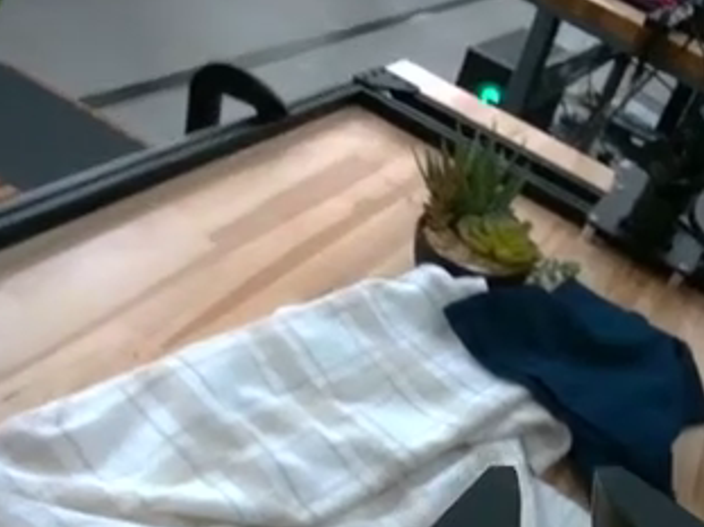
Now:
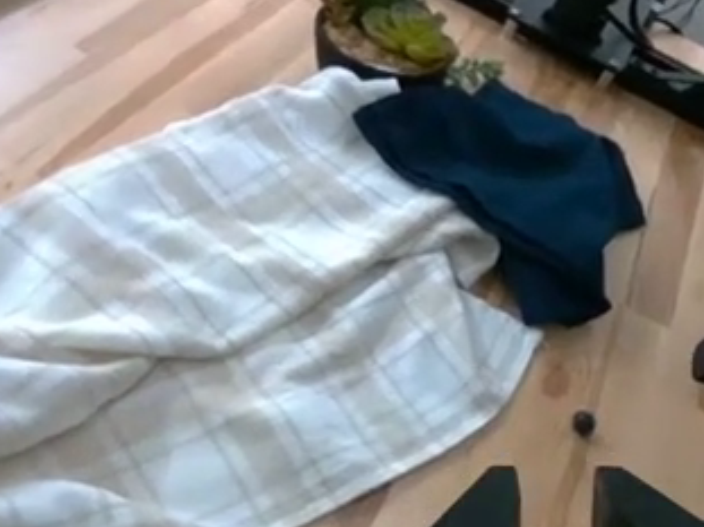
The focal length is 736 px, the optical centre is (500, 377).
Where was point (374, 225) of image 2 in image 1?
[455, 410]
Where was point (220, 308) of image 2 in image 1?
[307, 482]
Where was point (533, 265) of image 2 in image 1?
[602, 456]
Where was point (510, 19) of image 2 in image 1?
[588, 224]
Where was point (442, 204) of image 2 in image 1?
[519, 394]
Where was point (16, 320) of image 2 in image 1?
[128, 482]
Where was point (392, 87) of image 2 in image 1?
[480, 285]
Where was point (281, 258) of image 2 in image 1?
[368, 438]
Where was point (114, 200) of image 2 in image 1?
[226, 376]
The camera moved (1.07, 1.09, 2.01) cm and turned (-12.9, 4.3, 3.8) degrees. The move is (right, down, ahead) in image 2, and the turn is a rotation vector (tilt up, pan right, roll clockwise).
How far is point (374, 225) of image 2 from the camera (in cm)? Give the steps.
In image 1: (455, 410)
Lens distortion: small
Without the rotation = (455, 410) rotated by (12.9, -4.3, -3.8) degrees = (395, 247)
Shift in y = 247 − 225 = 22 px
Pixels from centre = 247 − 377 = -130 px
Depth = (focal length × move down − pixels from centre × move ahead) / shift = (736 × 1.09 − (-130) × 2.01) / 22 = (802.24 − (-261.3)) / 22 = 1063.54 / 22 = 48.3 cm
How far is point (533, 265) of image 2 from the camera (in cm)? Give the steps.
In image 1: (602, 456)
Lens distortion: small
Without the rotation = (602, 456) rotated by (12.9, -4.3, -3.8) degrees = (546, 285)
Shift in y = 285 − 265 = 20 px
Pixels from centre = 285 − 377 = -92 px
Depth = (focal length × move down − pixels from centre × move ahead) / shift = (736 × 1.09 − (-92) × 2.01) / 20 = (802.24 − (-184.92)) / 20 = 987.16 / 20 = 49.4 cm
